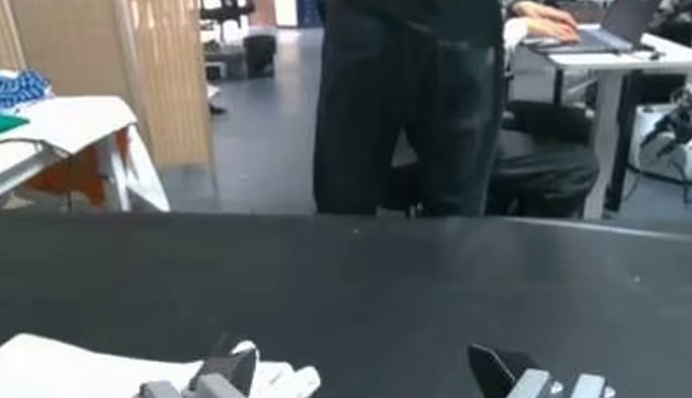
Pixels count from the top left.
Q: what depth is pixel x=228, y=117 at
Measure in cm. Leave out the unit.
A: 406.9
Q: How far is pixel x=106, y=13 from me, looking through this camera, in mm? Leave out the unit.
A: 2165
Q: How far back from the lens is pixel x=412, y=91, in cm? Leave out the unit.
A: 110.3
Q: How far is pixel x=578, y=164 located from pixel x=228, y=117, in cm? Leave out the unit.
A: 299.0
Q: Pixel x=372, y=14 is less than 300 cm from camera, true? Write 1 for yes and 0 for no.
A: 1
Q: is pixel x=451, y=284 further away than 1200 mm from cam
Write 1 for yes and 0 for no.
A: 0
